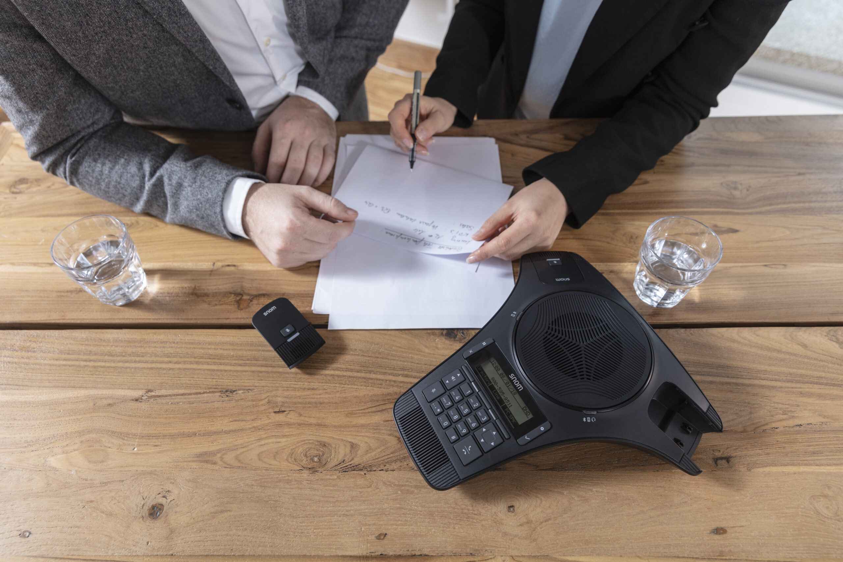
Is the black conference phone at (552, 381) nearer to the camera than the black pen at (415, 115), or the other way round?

black conference phone

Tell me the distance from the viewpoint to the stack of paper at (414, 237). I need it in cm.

61.7

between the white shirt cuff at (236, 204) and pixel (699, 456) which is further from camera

white shirt cuff at (236, 204)

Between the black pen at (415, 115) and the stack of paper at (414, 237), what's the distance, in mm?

153

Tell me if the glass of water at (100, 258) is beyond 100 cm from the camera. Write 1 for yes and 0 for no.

0

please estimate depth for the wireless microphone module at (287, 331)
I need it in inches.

21.2

